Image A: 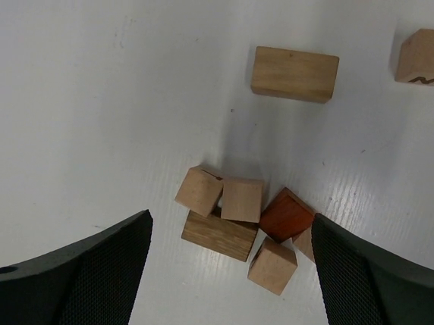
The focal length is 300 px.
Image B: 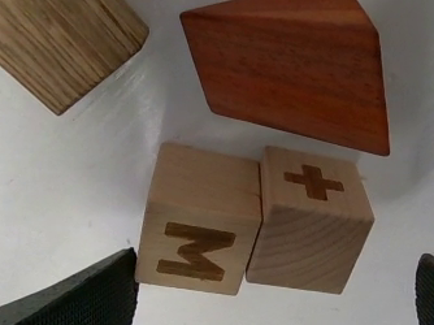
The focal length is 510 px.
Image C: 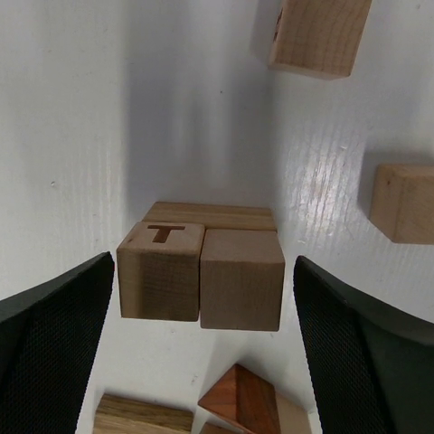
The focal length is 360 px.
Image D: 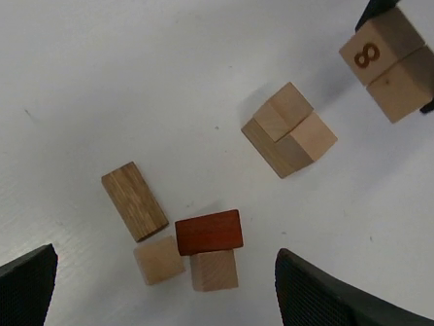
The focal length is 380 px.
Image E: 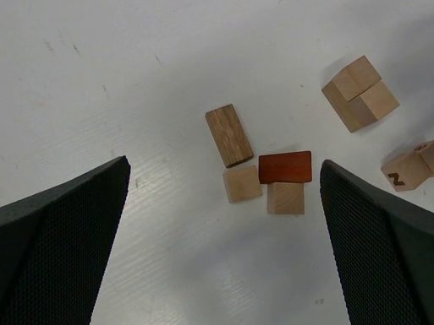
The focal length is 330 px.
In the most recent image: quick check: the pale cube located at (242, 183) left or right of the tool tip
Right

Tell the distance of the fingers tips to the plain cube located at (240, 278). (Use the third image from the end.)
1.1 inches

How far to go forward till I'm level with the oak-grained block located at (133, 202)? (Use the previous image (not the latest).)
4.6 inches

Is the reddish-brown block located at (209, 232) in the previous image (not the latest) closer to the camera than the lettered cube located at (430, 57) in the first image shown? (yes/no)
No

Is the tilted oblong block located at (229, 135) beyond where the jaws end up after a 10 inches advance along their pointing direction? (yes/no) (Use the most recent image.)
No

